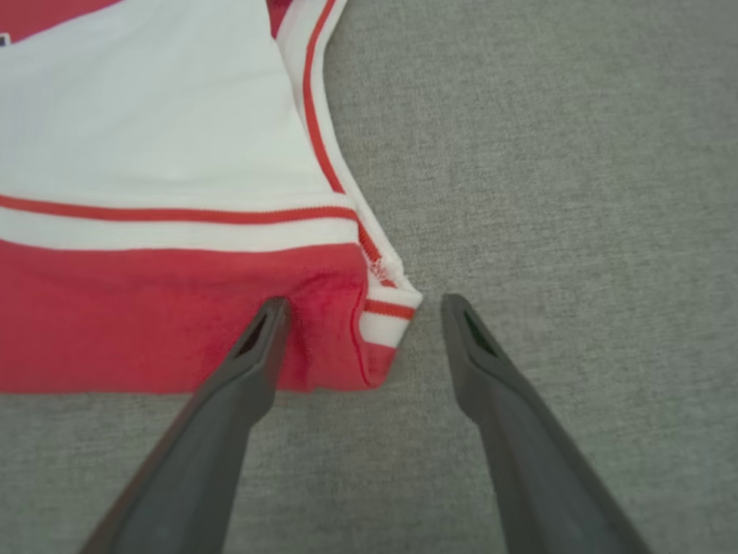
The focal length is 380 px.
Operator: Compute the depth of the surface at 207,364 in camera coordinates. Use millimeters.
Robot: 105 mm from the camera.
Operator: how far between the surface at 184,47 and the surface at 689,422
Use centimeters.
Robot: roughly 19.7 cm
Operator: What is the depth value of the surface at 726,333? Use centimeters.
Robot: Approximately 11.2 cm.
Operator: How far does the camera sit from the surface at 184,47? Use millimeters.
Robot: The camera is 130 mm from the surface at 184,47.
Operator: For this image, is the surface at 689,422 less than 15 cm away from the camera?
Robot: Yes.
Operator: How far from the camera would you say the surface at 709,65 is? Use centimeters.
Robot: Looks like 14.2 cm.
